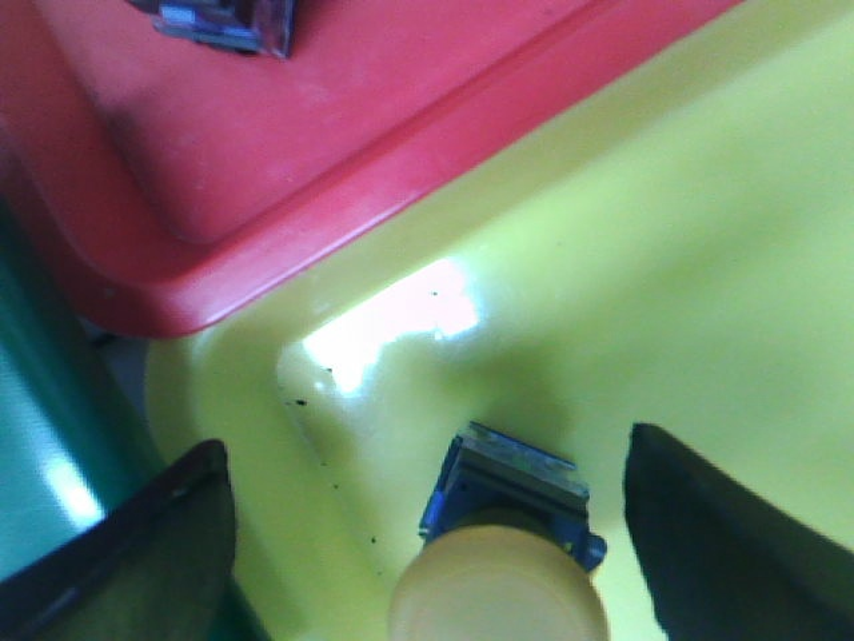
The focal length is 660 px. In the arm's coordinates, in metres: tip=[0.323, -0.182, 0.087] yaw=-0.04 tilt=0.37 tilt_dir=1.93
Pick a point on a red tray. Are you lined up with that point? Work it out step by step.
Red tray: at (184, 174)
Spot straight below the gripper: (473, 415)
Gap right in the picture ≈ -0.081 m
Gap up in the picture ≈ 0.070 m
Picture right, in the arm's axes = (cos(yaw), sin(yaw)) = (cos(-0.04), sin(-0.04)) = (0.999, -0.040)
Picture up, in the arm's axes = (-sin(yaw), cos(yaw)) = (0.040, 0.999)
Move = gap right · picture right + gap up · picture up = -0.081 · (0.999, -0.040) + 0.070 · (0.040, 0.999) = (-0.078, 0.073) m
Goal = tip + move = (0.323, -0.182) + (-0.078, 0.073) = (0.245, -0.109) m
Length of the move = √((-0.078)² + 0.073²) = 0.107 m
Lined up (within 0.02 m)? 0.107 ≥ 0.02, so no
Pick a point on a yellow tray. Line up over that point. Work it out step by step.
Yellow tray: at (645, 263)
Spot straight below the gripper: (473, 415)
Gap right in the picture ≈ 0.047 m
Gap up in the picture ≈ 0.041 m
Picture right, in the arm's axes = (cos(yaw), sin(yaw)) = (cos(-0.04), sin(-0.04)) = (0.999, -0.040)
Picture up, in the arm's axes = (-sin(yaw), cos(yaw)) = (0.040, 0.999)
Move = gap right · picture right + gap up · picture up = 0.047 · (0.999, -0.040) + 0.041 · (0.040, 0.999) = (0.049, 0.039) m
Goal = tip + move = (0.323, -0.182) + (0.049, 0.039) = (0.372, -0.143) m
Length of the move = √(0.049² + 0.039²) = 0.063 m
Lined up before moving (within 0.02 m)? 0.063 ≥ 0.02, so no
